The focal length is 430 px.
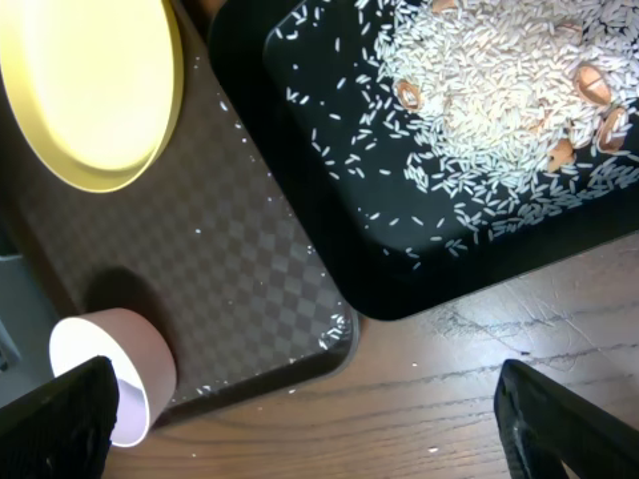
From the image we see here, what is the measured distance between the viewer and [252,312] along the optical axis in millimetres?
315

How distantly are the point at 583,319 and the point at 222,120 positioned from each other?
0.237 metres

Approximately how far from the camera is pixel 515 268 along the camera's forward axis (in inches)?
7.99

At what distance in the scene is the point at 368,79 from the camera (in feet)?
0.763

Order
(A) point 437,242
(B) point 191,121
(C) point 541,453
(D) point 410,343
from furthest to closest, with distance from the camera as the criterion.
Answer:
(B) point 191,121 → (D) point 410,343 → (A) point 437,242 → (C) point 541,453

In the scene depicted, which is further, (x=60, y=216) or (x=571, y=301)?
(x=60, y=216)

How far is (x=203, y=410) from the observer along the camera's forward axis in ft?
1.181

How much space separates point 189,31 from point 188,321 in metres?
0.215

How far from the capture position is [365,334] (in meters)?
0.282

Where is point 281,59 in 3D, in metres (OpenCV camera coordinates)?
(-0.022, -0.106, 0.252)

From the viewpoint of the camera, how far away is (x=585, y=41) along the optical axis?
0.613ft

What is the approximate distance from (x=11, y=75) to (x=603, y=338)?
0.443 meters

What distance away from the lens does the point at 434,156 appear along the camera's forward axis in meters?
0.229

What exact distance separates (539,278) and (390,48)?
142 mm

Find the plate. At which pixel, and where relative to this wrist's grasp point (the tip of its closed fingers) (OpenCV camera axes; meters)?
(85, 85), offset (-0.175, -0.152, 0.226)

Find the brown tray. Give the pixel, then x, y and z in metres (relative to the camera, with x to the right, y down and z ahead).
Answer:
(240, 226), at (-0.055, -0.009, 0.298)

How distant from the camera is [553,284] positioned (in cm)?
22.6

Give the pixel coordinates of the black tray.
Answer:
[318, 253]

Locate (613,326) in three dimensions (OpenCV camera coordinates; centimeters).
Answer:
(14.5, 4.3, 21.9)
